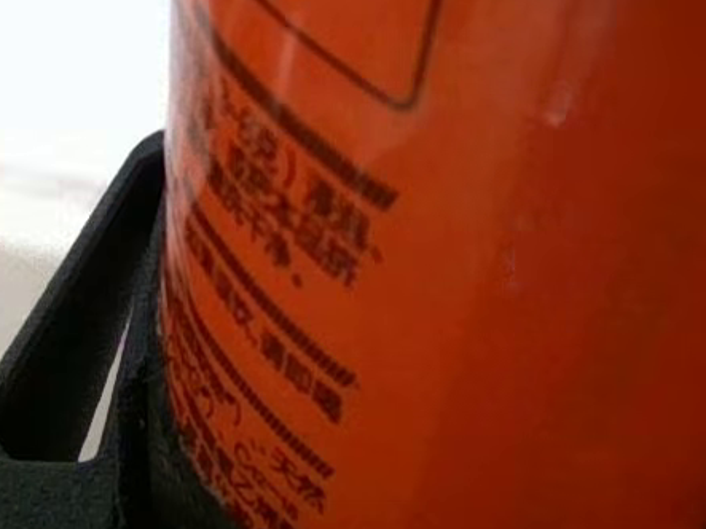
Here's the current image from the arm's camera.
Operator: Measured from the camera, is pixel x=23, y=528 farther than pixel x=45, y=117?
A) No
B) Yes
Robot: A)
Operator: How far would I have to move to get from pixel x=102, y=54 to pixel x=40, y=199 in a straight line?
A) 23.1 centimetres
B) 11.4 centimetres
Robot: B)
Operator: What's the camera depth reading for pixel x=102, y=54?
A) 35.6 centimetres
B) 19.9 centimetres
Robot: A)
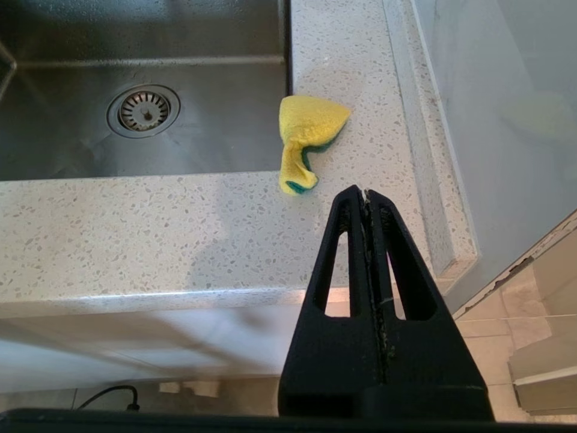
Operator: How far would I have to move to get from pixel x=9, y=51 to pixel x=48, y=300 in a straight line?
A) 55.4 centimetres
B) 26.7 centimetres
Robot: A)
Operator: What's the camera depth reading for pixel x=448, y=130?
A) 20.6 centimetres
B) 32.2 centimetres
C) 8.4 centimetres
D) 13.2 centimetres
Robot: B)
